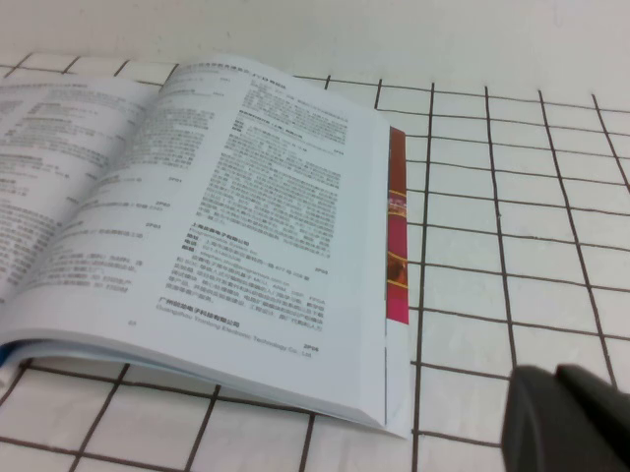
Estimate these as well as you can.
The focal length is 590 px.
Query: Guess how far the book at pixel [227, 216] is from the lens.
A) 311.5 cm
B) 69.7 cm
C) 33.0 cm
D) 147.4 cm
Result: C) 33.0 cm
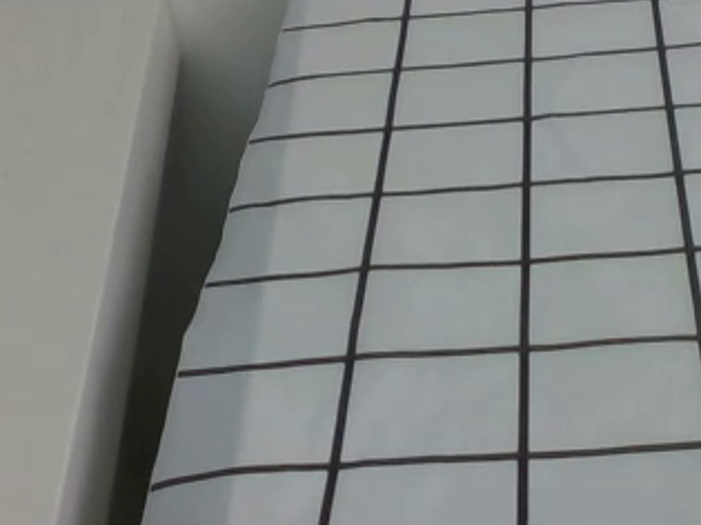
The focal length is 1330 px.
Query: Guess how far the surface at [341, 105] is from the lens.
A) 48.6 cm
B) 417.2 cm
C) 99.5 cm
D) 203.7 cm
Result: A) 48.6 cm
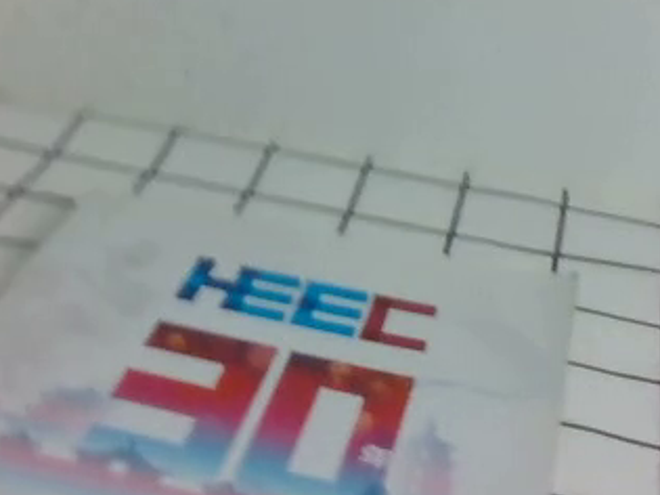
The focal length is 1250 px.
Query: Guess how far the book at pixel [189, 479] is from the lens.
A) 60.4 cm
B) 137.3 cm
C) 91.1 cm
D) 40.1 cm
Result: D) 40.1 cm
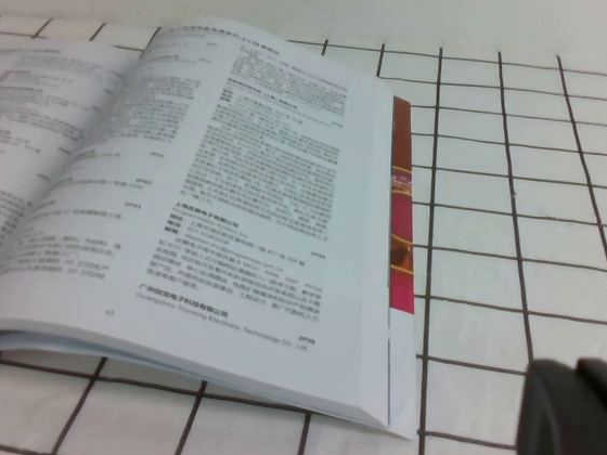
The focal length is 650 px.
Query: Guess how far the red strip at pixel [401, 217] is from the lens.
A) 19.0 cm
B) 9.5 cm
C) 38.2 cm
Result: C) 38.2 cm
